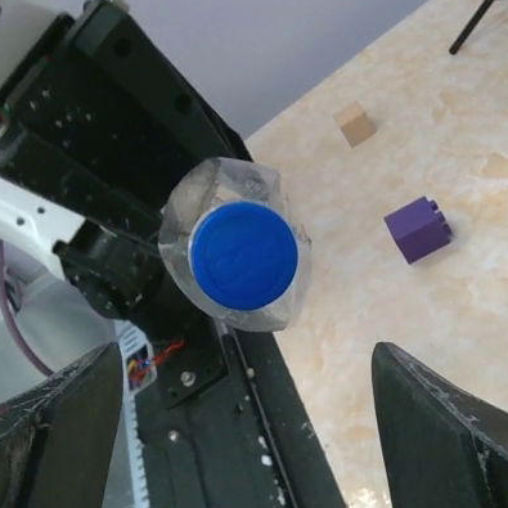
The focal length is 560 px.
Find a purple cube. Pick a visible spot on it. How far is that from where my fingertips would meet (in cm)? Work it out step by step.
Where the fingertips would meet: at (247, 354), depth ≈ 14.9 cm
Purple cube: at (418, 229), depth ≈ 43.8 cm
Ahead = object depth - fingertip depth = 43.8 - 14.9 = 28.9 cm
Right of the fingertips ≈ 12.7 cm
Down from the fingertips ≈ -5.8 cm
Total distance = sqrt(ahead^2 + right^2 + down^2) = sqrt(28.9^2 + 12.7^2 + (-5.8)^2) = 32.1 cm
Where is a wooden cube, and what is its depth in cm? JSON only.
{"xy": [353, 122], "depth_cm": 58.8}
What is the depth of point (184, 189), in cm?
20.5
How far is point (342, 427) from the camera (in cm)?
40.7
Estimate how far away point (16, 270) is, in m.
0.82
